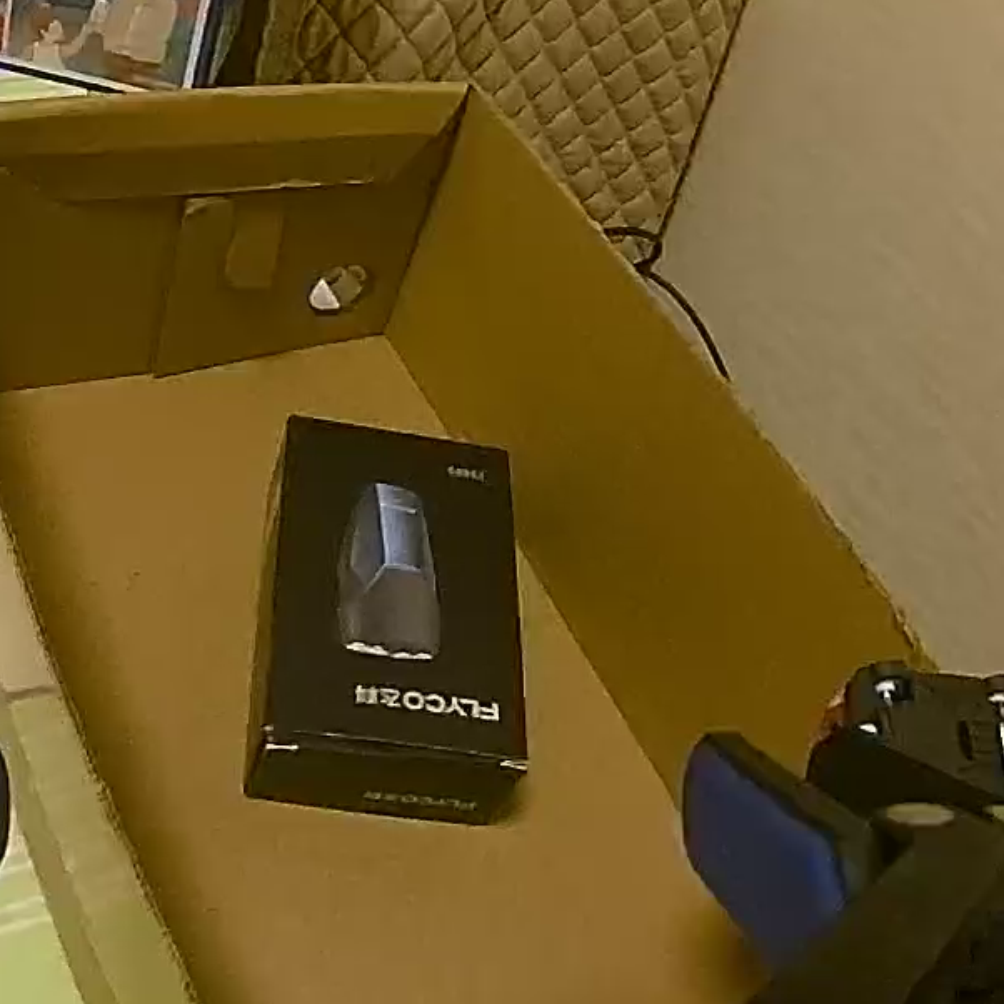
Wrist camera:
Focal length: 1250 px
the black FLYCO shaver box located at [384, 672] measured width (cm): 8.0
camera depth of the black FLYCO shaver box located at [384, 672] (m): 0.362
